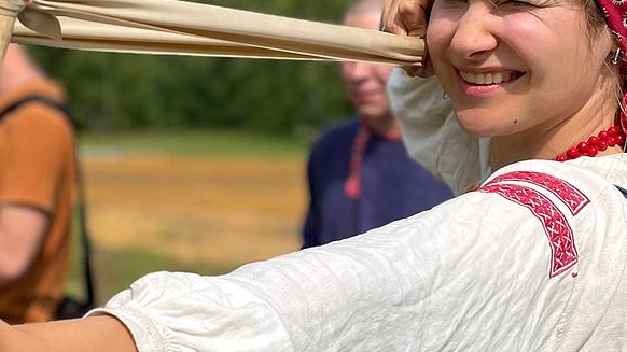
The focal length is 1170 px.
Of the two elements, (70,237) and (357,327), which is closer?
(357,327)

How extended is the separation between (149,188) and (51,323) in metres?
23.6

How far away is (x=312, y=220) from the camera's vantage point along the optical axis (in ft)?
12.3

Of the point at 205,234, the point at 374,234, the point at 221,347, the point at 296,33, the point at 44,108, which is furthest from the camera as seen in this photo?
the point at 205,234

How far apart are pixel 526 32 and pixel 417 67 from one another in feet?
0.99

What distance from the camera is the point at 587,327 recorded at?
4.57 ft

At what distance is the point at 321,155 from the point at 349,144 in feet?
0.37

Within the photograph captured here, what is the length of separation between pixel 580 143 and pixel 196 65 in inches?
2000

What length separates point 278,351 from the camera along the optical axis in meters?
1.06

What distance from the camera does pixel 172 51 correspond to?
1426mm

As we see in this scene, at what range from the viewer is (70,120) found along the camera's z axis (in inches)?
136

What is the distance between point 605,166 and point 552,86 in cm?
13

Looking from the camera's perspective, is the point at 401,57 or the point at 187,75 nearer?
the point at 401,57

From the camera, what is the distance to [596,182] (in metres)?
1.47

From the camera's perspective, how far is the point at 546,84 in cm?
154

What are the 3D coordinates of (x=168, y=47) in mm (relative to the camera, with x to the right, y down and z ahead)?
(-178, -157, 1449)

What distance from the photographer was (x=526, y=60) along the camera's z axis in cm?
153

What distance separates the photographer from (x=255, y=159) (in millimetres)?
36813

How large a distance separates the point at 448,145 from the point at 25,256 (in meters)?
1.57

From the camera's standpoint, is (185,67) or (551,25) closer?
(551,25)

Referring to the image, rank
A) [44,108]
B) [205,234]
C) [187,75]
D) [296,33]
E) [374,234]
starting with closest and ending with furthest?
[374,234] → [296,33] → [44,108] → [205,234] → [187,75]

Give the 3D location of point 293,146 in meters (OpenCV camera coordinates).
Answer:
(-0.75, -1.08, 43.92)

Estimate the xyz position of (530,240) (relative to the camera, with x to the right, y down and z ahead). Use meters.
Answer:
(0.24, 0.07, 1.29)
